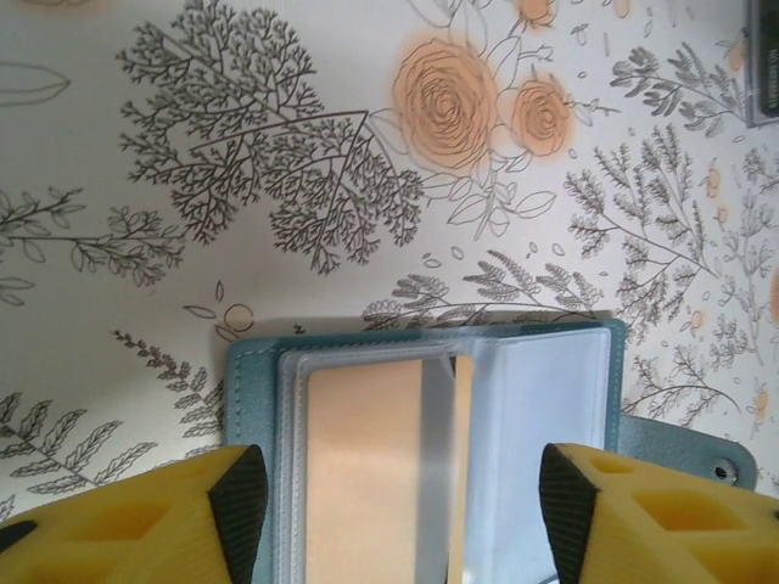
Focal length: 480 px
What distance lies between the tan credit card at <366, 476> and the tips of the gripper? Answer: 0.046 m
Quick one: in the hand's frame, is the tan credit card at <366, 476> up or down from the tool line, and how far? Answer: down 0.034 m
